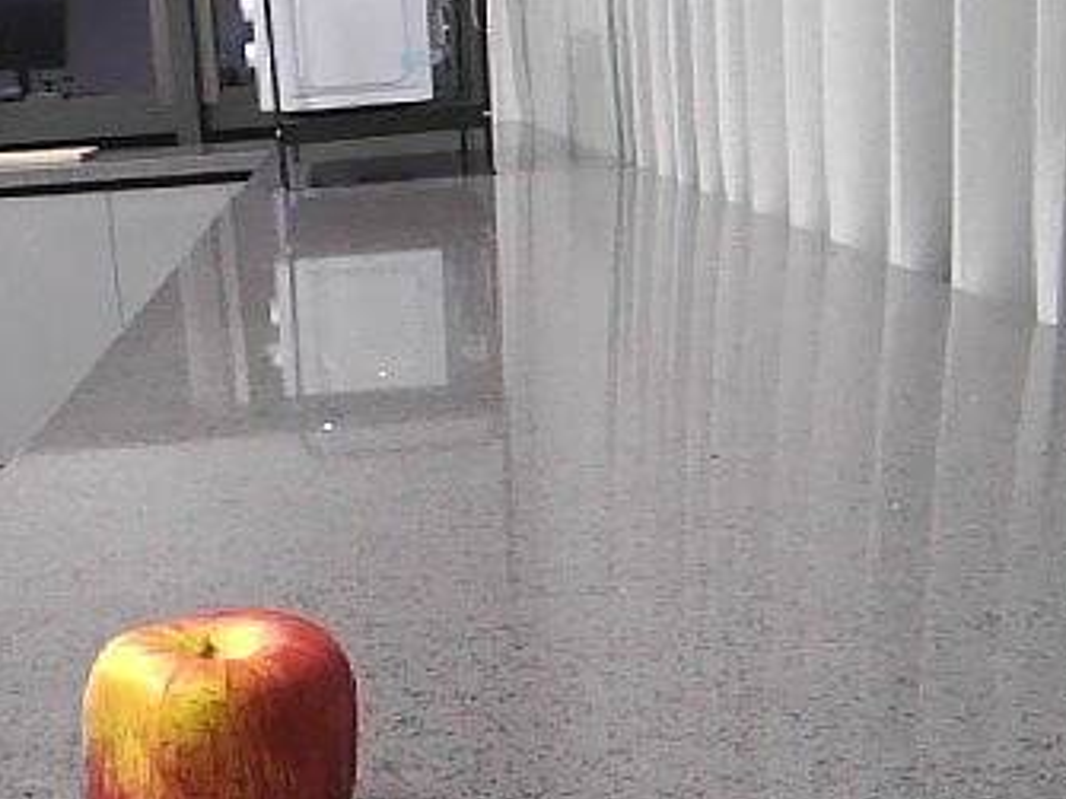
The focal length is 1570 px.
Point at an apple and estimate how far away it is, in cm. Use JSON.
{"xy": [217, 717], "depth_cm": 36.7}
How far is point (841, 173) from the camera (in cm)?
137.1
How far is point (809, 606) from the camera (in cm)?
54.0
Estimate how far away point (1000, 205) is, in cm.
108.9
